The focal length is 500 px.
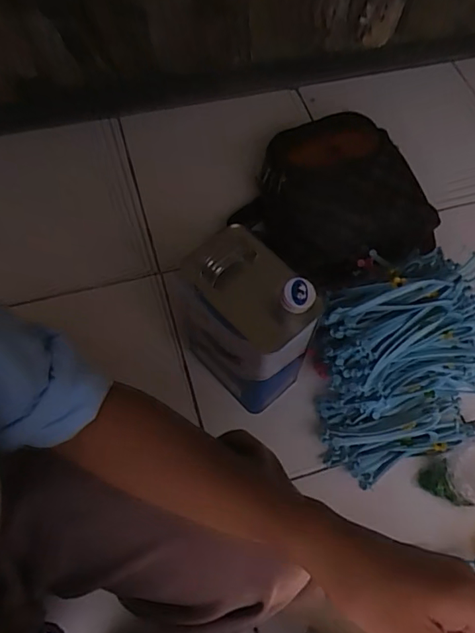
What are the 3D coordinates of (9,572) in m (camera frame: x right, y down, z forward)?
(-0.197, 0.221, 0.438)

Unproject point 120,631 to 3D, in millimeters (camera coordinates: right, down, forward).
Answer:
(-144, 388, 621)

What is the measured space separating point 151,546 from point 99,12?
0.83 m

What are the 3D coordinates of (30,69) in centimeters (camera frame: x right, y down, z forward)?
(-36.2, -43.3, 88.1)

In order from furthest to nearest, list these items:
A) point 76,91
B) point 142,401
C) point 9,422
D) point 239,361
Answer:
point 76,91, point 239,361, point 142,401, point 9,422

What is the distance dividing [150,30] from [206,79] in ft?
0.44

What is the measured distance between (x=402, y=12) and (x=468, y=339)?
2.328ft

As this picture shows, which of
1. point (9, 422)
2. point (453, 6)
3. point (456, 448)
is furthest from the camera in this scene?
point (453, 6)

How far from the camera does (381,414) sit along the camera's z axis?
0.73 meters

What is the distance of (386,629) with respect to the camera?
250 millimetres

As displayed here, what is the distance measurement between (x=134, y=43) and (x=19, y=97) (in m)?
0.23

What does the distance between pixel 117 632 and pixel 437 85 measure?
3.717 feet

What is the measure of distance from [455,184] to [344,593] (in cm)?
87.5

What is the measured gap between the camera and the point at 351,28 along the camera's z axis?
99.0cm

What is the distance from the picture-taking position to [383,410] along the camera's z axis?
0.73 metres

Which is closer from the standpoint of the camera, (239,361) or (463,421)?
(239,361)

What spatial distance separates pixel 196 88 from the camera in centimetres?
97.5

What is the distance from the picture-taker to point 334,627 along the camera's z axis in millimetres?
613

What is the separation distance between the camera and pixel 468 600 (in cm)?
24.9

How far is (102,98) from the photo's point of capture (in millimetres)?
944

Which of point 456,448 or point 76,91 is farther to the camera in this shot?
point 76,91

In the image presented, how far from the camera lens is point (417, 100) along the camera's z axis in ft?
3.29

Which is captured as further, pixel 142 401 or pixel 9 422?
pixel 142 401
